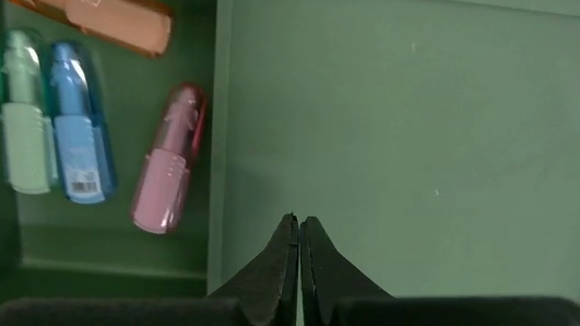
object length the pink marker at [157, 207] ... 3 inches
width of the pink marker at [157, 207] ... 1 inch
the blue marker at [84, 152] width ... 1 inch
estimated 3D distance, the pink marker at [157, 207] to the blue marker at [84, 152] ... 2 inches
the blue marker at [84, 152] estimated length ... 3 inches
